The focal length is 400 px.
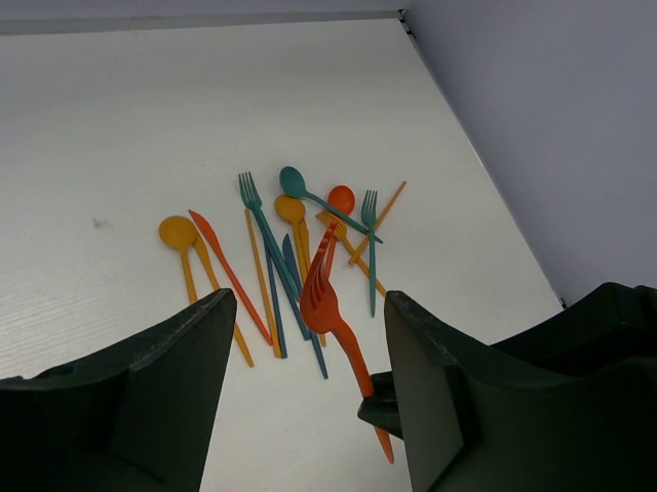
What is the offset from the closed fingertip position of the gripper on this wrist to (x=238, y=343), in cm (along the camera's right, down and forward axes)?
(-9.1, 8.6, 30.1)

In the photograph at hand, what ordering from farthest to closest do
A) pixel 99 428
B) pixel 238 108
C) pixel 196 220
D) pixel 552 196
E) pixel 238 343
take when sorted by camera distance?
1. pixel 552 196
2. pixel 238 108
3. pixel 196 220
4. pixel 238 343
5. pixel 99 428

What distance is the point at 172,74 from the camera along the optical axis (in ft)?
1.755

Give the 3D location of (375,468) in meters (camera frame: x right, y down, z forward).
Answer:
(0.059, 0.253, 0.465)

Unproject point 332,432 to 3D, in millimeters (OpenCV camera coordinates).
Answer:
(8, 208, 460)

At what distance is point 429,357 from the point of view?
0.087 m

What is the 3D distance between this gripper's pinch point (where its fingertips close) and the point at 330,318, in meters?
0.020

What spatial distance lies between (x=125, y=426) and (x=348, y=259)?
1.580 feet

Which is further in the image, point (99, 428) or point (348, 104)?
point (348, 104)

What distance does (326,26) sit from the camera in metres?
0.684

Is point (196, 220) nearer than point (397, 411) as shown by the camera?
No

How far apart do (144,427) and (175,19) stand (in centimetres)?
63.7

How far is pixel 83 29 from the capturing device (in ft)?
1.664

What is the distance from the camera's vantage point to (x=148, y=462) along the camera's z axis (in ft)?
0.257

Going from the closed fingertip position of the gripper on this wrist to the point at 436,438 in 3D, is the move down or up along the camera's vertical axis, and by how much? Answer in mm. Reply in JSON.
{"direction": "down", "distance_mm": 22}

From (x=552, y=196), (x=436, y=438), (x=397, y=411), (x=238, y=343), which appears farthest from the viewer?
(x=552, y=196)

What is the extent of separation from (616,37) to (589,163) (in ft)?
0.576

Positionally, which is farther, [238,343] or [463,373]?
[238,343]

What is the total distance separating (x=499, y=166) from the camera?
2.471ft

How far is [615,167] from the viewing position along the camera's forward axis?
598mm

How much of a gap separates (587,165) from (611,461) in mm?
723

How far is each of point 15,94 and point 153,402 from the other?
1.725 ft

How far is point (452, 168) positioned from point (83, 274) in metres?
0.568

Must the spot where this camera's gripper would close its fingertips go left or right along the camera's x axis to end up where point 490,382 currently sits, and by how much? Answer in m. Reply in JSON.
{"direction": "right", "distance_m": 0.031}

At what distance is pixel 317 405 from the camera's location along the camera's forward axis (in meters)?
0.464

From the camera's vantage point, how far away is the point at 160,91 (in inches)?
20.45

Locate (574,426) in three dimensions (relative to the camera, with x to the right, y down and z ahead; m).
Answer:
(0.027, 0.019, 0.043)
